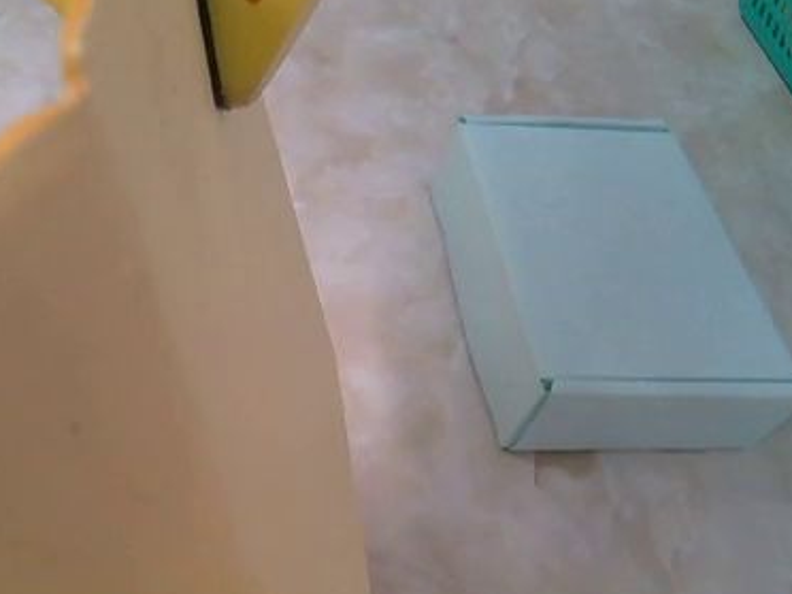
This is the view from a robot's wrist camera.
**Question:** Measure the width of the closed pale box @ [616, 282] from the image.
(A) 0.077 m
(B) 0.113 m
**Answer:** (B)

**Question:** So how far away from us is the closed pale box @ [616, 282] in this picture?
(A) 1.396 m
(B) 0.667 m
(C) 0.152 m
(D) 0.319 m
**Answer:** (D)

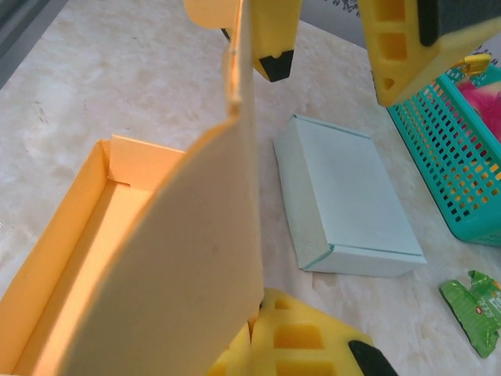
**Question:** So how far away from us is the light blue closed box @ [344, 197] in this picture?
(A) 0.266 m
(B) 0.137 m
**Answer:** (A)

